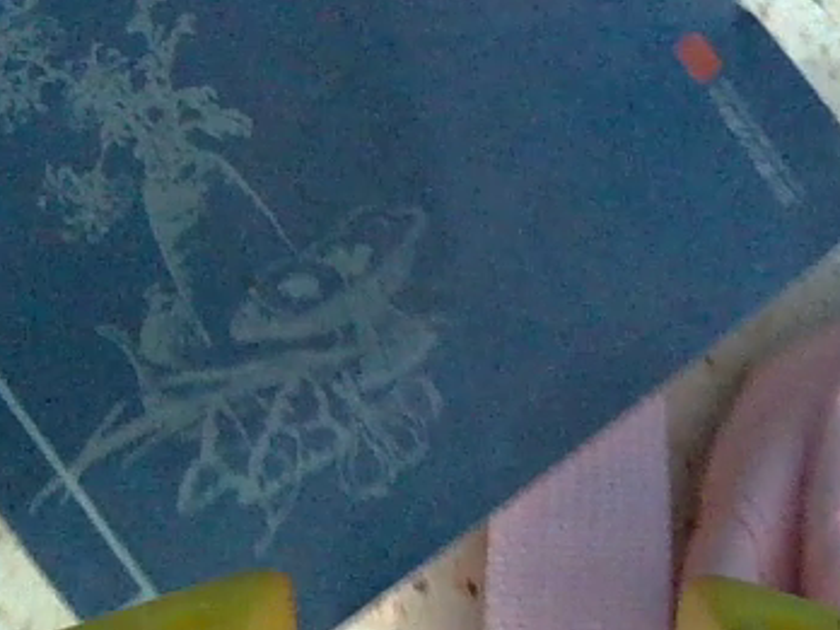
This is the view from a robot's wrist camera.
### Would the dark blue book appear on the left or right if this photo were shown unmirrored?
left

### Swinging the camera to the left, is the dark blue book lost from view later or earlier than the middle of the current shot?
later

